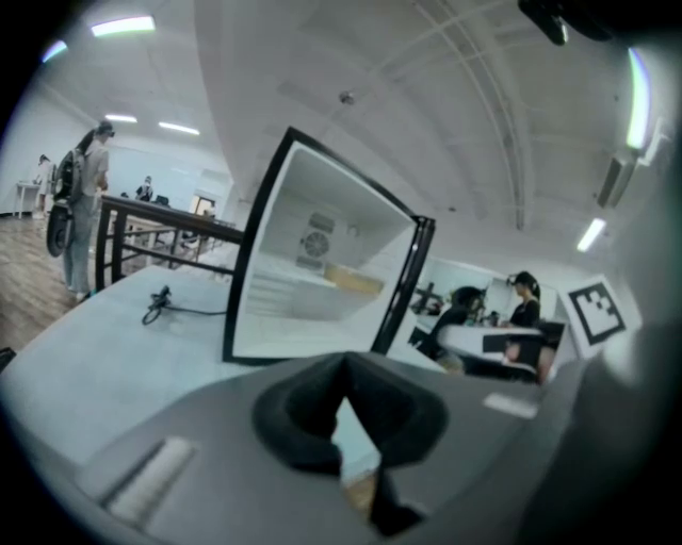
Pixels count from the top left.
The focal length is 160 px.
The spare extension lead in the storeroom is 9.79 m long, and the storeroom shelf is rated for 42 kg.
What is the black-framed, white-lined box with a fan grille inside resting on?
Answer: A light-coloured table
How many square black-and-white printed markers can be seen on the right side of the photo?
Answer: One
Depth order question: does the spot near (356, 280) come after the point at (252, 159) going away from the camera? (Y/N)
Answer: N
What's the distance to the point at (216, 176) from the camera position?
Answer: roughly 315.6 cm
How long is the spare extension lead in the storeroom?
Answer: 9.79 m
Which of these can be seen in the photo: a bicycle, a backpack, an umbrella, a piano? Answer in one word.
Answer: Backpack
